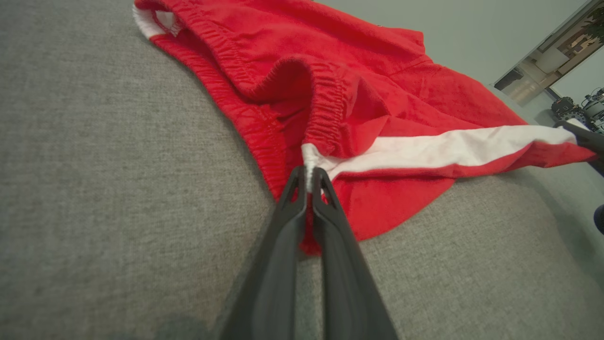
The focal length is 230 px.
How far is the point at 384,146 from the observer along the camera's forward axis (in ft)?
0.499

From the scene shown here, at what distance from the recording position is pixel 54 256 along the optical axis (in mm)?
67

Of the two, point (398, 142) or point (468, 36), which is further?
point (468, 36)

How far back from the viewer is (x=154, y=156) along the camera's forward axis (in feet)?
0.319

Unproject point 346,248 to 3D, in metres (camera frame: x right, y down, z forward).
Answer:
(0.013, 0.025, 0.067)

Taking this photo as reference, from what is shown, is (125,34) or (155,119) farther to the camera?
(125,34)

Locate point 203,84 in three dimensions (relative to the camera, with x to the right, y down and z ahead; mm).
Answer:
(-56, -45, 130)

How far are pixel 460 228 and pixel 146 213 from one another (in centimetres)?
17.4

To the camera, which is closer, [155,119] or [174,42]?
[155,119]

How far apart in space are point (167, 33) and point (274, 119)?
3.62 inches

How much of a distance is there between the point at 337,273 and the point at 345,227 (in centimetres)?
1.5

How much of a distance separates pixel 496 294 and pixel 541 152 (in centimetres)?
14.8

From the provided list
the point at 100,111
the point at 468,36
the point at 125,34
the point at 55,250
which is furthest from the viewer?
the point at 468,36

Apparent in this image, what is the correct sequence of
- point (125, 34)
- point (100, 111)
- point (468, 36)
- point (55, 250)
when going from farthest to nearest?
point (468, 36)
point (125, 34)
point (100, 111)
point (55, 250)

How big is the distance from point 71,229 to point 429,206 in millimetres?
175

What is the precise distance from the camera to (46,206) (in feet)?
0.239

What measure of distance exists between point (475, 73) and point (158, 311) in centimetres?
113.2

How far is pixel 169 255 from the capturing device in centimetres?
7.9

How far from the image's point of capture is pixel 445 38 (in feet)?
2.298

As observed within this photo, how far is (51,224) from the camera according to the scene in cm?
7.1

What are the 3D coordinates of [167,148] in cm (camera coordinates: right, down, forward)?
(-6.0, -0.7, 10.2)

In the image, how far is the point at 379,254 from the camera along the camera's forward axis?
0.112 m

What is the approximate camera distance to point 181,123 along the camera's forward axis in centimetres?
11.2
